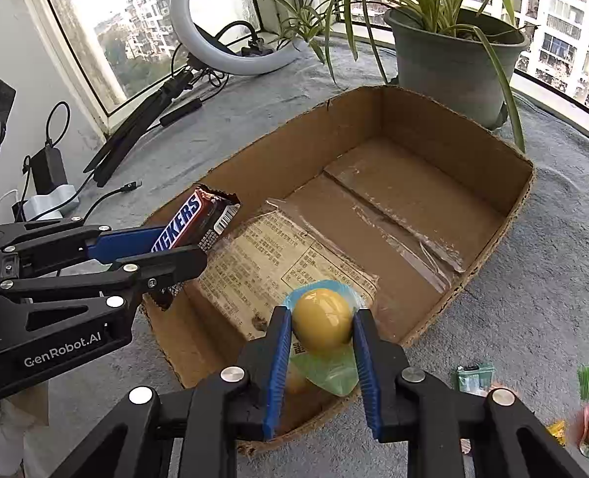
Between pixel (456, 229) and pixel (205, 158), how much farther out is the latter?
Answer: I'd say 0.122 m.
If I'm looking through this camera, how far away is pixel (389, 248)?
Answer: Depth: 0.217 m.
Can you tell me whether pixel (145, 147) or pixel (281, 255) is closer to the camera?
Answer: Pixel (281, 255), I think.
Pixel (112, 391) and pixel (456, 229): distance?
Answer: Estimated: 0.312 m.
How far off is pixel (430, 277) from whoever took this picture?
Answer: The camera is 0.196 m from pixel (430, 277).
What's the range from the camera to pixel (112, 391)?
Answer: Close to 0.196 m.
